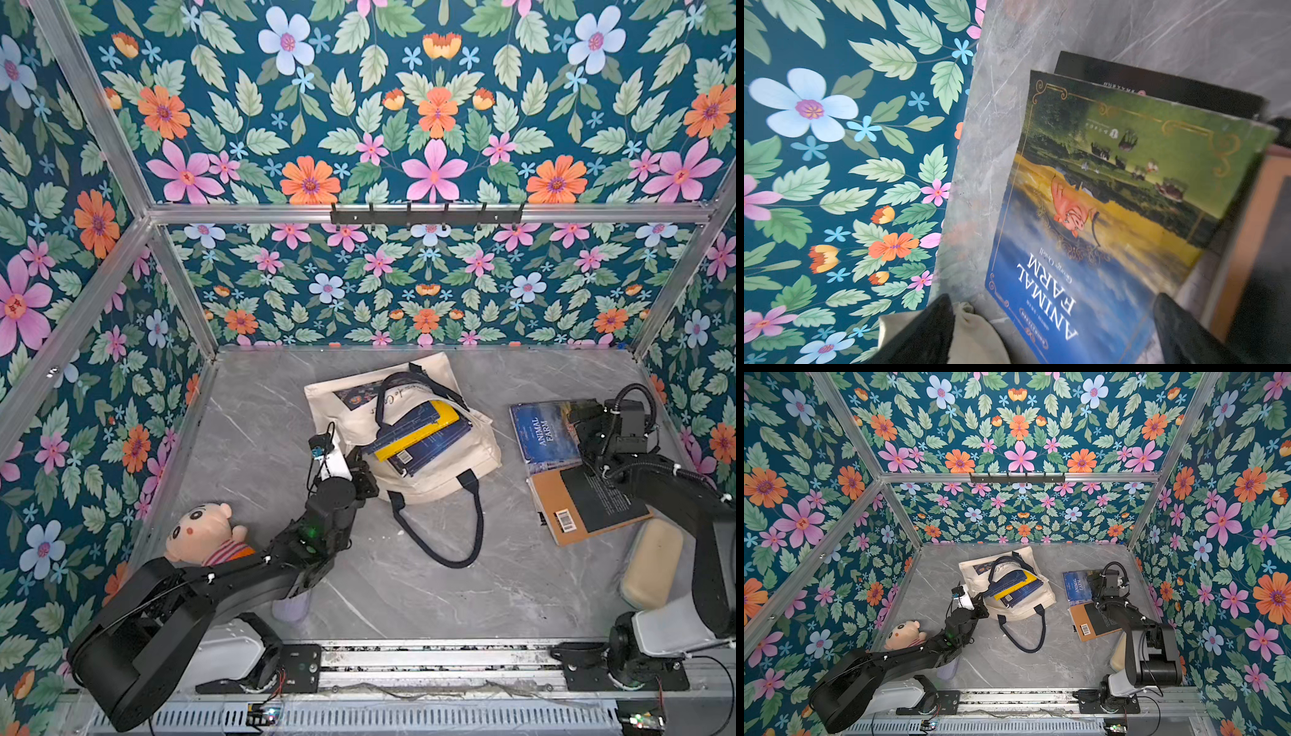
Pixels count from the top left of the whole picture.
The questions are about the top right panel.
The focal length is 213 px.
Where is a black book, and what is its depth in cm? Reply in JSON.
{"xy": [1162, 84], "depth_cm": 13.1}
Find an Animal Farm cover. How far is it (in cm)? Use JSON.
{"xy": [1112, 212], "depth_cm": 13.0}
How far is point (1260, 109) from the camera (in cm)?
10.0
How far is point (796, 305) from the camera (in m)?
0.381
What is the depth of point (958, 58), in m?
0.326
